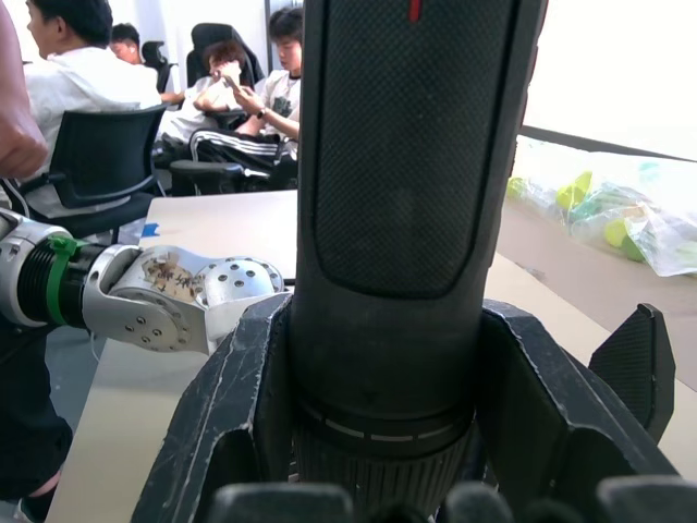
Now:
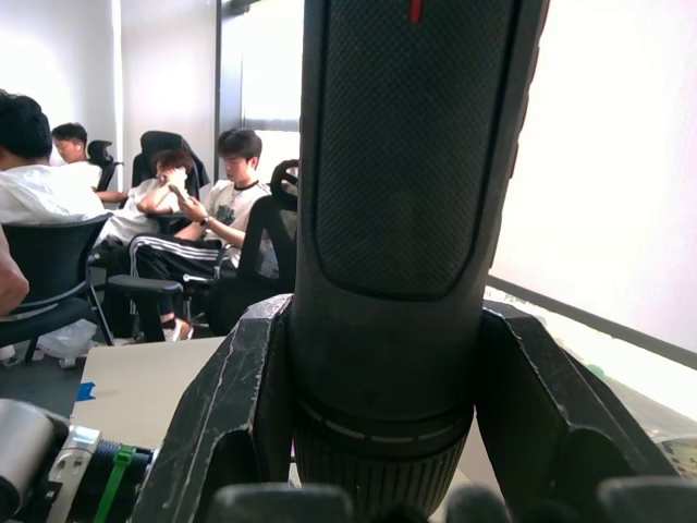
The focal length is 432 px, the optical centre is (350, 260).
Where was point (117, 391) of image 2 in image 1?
[181, 231]
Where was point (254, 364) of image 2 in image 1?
on the gripper
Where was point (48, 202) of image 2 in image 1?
[105, 88]
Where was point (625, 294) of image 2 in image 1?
out of view
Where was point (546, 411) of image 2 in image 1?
on the gripper
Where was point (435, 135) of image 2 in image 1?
on the gripper
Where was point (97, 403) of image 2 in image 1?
[162, 239]
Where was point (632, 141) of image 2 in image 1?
out of view
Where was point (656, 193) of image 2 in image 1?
out of view
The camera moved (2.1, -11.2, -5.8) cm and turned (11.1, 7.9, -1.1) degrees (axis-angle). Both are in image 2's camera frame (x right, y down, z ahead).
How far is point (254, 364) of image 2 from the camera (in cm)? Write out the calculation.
Same point in image 1: it moves with the camera, so can't triangulate
Depth ≈ 6.7 cm
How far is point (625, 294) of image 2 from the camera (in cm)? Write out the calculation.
Same point in image 1: out of view, so can't triangulate
Depth ≈ 83.6 cm
